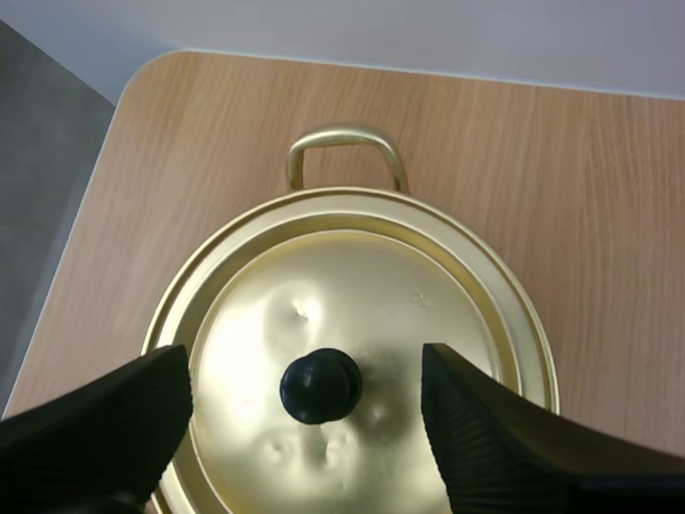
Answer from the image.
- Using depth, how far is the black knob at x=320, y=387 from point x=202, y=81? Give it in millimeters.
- 257 mm.
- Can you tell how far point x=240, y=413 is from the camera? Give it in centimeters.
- 17 cm.
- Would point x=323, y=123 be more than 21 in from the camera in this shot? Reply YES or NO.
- NO.
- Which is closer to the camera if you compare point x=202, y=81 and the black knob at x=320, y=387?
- The black knob at x=320, y=387.
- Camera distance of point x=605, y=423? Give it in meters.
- 0.21 m.
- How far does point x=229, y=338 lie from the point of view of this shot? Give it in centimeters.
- 18 cm.
